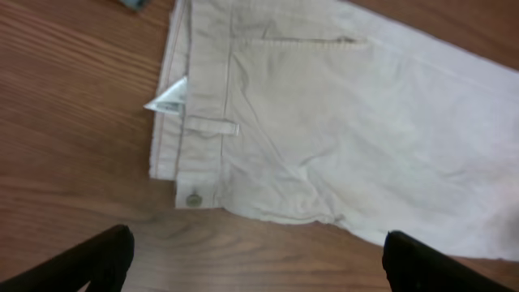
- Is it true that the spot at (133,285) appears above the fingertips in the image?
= no
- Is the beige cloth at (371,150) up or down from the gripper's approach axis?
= down
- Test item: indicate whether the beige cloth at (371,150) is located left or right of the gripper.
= right
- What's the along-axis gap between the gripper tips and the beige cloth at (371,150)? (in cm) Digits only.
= 23.8
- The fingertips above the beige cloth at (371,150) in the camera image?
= no
